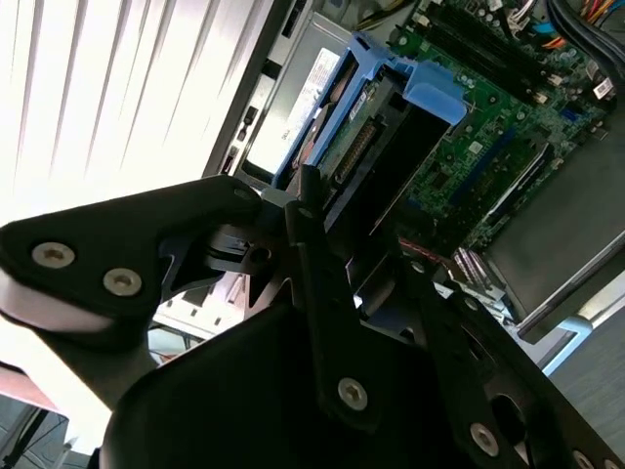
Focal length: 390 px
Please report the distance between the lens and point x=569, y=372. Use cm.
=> 195.6
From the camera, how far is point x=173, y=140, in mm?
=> 461
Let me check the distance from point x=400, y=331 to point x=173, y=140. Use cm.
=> 42.5
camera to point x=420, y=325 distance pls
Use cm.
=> 9.5
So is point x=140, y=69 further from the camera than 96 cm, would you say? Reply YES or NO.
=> NO
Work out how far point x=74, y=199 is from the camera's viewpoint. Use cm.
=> 50.7
